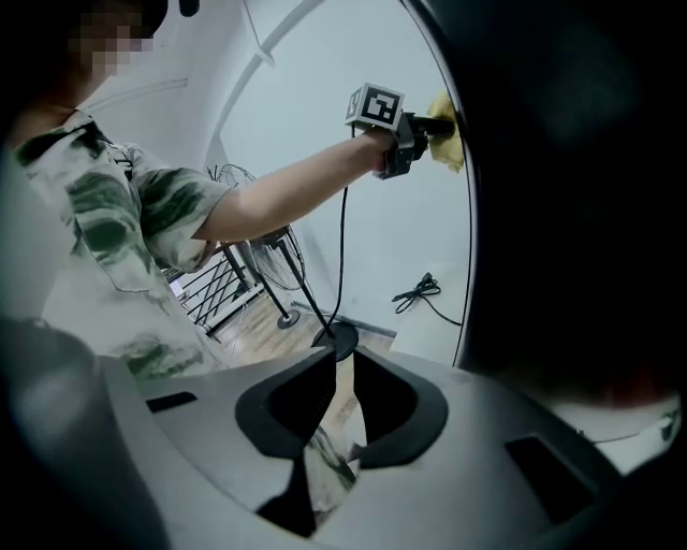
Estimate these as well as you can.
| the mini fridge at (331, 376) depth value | No mini fridge in this image |
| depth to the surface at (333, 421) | 778 mm |
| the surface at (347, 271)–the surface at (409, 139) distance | 857 mm |
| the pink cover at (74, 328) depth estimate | No pink cover visible |
